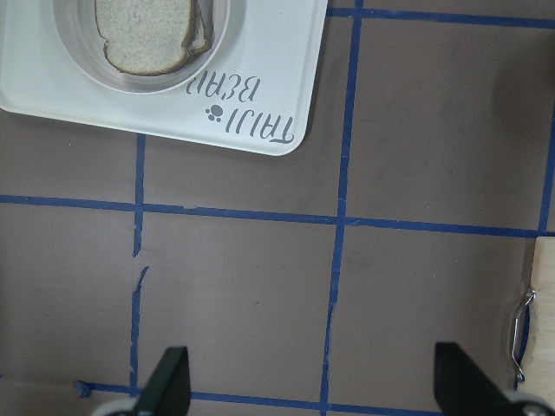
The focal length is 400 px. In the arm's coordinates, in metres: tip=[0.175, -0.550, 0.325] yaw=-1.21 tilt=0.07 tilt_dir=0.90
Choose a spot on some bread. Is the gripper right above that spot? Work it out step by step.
Bread: at (153, 36)
Going straight down, the gripper lands at: (300, 242)
Offset right in the image ≈ -0.159 m
Offset up in the image ≈ 0.238 m
Image right, in the arm's axes = (cos(yaw), sin(yaw)) = (cos(-1.21), sin(-1.21)) = (0.353, -0.936)
Image up, in the arm's axes = (-sin(yaw), cos(yaw)) = (0.936, 0.353)
Move = offset right * image right + offset up * image up = -0.159 * (0.353, -0.936) + 0.238 * (0.936, 0.353) = (0.167, 0.233) m
New position = tip + move = (0.175, -0.550) + (0.167, 0.233) = (0.342, -0.317) m
Distance to move = sqrt(0.167^2 + 0.233^2) = 0.287 m
Lined up (within 0.02 m)? 0.287 >= 0.02, so no
